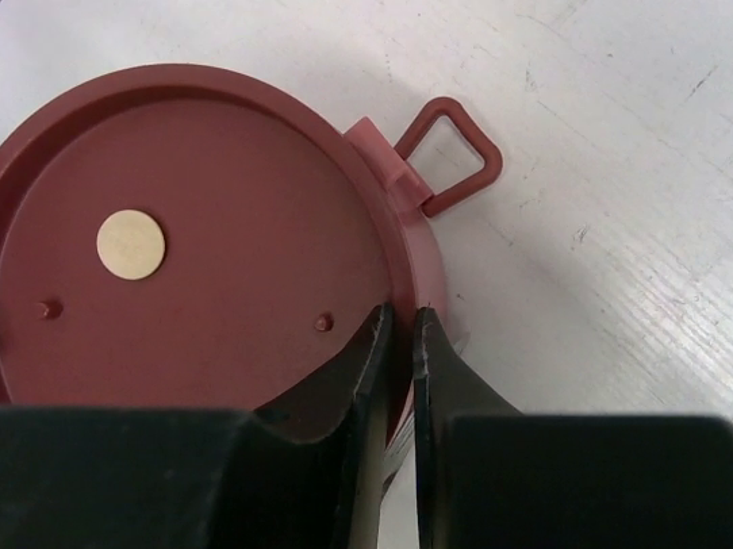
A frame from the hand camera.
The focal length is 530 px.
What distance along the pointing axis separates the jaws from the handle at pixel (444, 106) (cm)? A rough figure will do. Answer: Around 10 centimetres to go.
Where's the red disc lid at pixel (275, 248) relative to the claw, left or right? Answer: Looks like left.
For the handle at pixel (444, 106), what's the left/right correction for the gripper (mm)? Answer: That's 12 millimetres right.
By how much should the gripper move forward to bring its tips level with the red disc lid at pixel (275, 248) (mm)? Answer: Looks like 17 millimetres.
